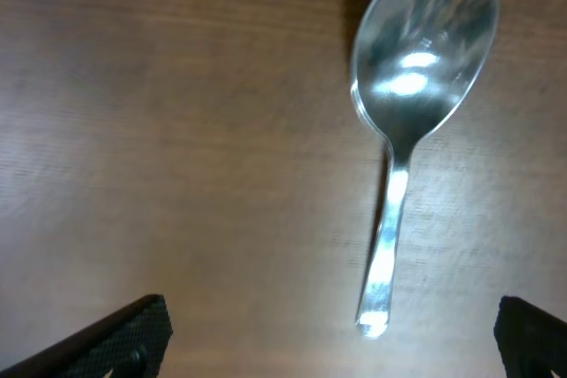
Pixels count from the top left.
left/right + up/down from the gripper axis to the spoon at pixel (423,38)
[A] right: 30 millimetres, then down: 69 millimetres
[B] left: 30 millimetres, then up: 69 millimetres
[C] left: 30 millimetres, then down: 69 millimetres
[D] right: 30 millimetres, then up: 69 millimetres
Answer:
[D] right: 30 millimetres, then up: 69 millimetres
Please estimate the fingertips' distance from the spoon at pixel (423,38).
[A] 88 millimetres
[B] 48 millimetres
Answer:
[A] 88 millimetres
